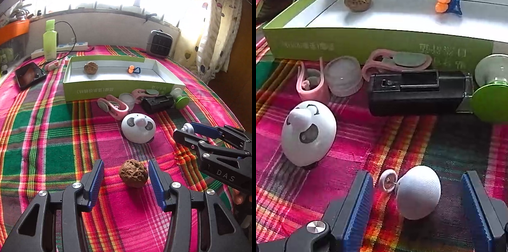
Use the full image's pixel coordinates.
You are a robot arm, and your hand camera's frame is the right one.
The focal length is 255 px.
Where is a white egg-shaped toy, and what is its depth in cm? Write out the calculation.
Position in the image: (418, 198)
Edges: (396, 200), (435, 172)
Size in the image = √((435 - 396)² + (200 - 172)²) = 48 px
Actual size ≈ 2.1 cm
Distance from the camera = focal length · actual size / size in the image = 255 · 2.1 / 48 = 11.2 cm
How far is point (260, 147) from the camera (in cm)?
15.4
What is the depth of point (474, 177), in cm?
11.0
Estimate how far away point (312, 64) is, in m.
0.211
